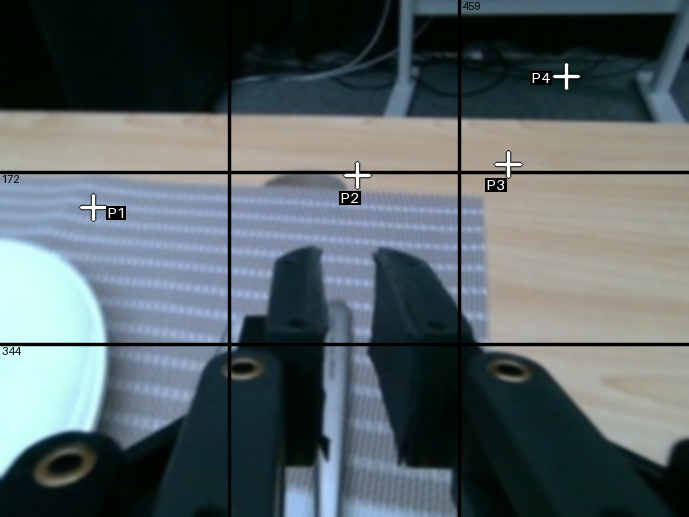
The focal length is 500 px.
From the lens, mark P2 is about 270mm away.
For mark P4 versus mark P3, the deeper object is mark P4.
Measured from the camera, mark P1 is 264mm away.
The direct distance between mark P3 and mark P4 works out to 1573mm.
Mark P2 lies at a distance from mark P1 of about 146mm.
